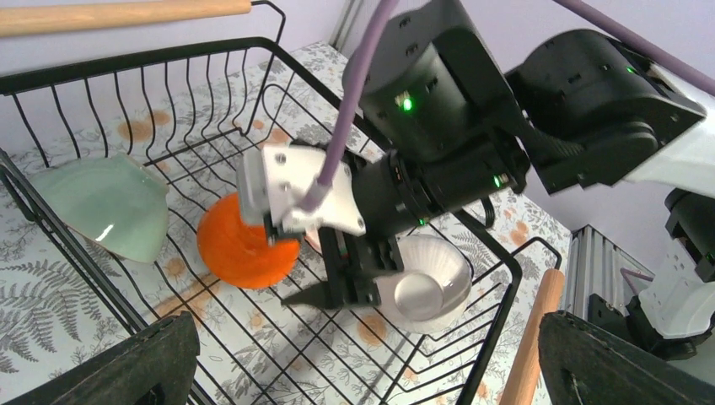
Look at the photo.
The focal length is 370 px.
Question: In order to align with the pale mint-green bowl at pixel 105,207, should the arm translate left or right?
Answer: left

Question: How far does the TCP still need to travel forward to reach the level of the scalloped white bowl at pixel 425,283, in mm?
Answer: 247 millimetres or so.

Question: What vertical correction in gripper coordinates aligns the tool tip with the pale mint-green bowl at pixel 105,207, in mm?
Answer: It's 59 millimetres down in the gripper's frame.

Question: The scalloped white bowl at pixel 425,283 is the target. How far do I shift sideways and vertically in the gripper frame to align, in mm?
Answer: You'd move 66 millimetres right and 173 millimetres down.

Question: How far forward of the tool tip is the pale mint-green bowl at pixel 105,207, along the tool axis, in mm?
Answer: 194 millimetres in the pointing direction.

